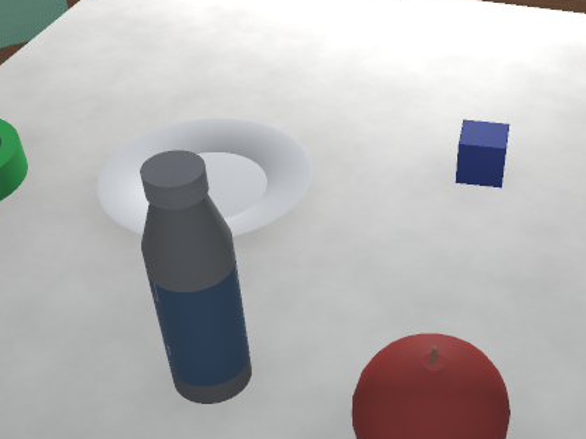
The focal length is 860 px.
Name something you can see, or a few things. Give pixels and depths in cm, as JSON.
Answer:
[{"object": "bottle", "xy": [193, 280], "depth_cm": 42.8}, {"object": "cube", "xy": [481, 153], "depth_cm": 61.4}, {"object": "plate", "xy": [237, 167], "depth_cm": 66.1}]

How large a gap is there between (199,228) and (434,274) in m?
0.20

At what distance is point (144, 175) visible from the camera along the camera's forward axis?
0.41 meters

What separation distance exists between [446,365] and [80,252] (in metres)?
0.30

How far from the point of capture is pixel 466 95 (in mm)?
734

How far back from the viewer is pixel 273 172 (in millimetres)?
648

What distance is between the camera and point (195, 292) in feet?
1.42

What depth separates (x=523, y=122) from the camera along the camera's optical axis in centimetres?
69.7

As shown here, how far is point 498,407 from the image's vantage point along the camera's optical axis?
1.303ft

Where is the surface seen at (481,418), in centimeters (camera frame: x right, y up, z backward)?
(8.8, -9.3, -38.9)

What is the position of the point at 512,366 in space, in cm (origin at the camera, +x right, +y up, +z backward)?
(12.9, -8.6, -49.0)

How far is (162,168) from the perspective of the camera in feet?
1.36

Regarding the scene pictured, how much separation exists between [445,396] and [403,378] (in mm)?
22

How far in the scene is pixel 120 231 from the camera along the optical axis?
2.016 ft

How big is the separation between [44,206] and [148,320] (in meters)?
0.15
